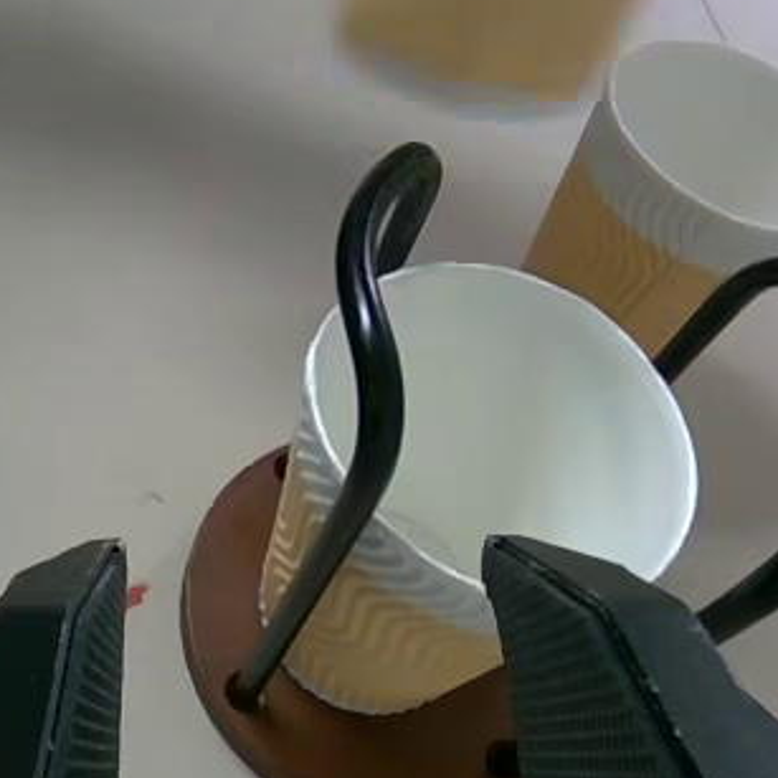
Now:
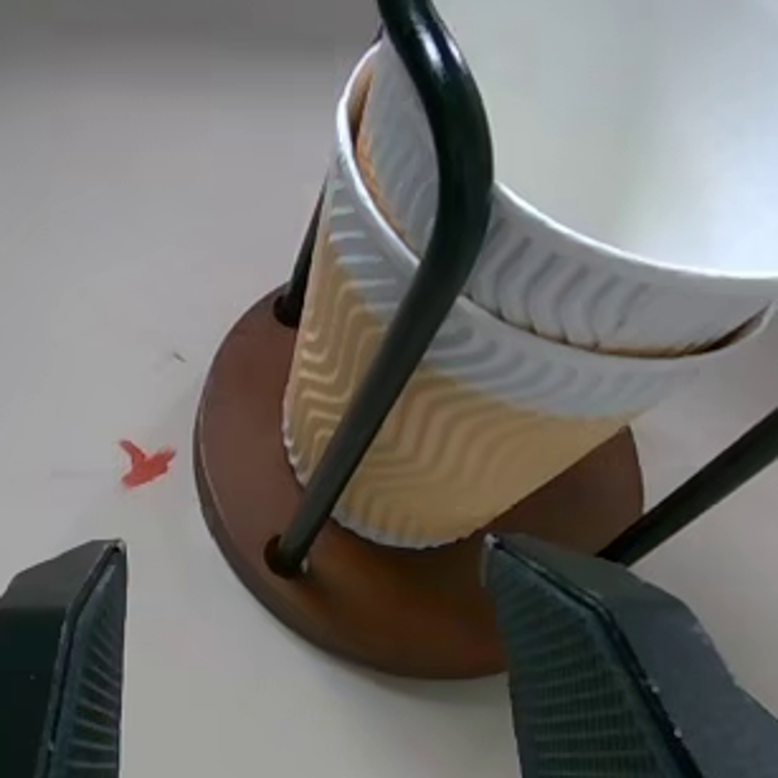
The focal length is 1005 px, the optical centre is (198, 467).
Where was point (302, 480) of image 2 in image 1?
[264, 625]
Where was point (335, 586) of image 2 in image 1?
[294, 727]
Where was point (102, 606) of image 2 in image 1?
on the gripper
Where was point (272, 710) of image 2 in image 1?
out of view
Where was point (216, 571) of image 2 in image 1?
[187, 707]
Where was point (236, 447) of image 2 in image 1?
[211, 592]
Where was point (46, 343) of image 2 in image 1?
[44, 487]
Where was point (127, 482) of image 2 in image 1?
hidden
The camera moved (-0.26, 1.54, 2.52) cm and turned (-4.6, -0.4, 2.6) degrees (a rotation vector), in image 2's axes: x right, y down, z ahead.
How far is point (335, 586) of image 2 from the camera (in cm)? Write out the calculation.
In image 1: (294, 727)
Lens distortion: small
Corrected for the turn = (294, 727) rotated by (4.6, 0.4, -2.6) degrees = (309, 638)
Disparity in y = 638 - 586 = 52 px
Pixels from centre = 638 - 467 = 171 px
Depth = (focal length * move down - pixels from centre * move ahead) / disparity = (1005 * 1.54 - 171 * 2.52) / 52 = (1547.7 - 430.92) / 52 = 1116.78 / 52 = 21.5 cm
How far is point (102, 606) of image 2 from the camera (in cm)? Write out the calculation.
In image 1: it moves with the camera, so can't triangulate
Estimated depth ≈ 8.6 cm
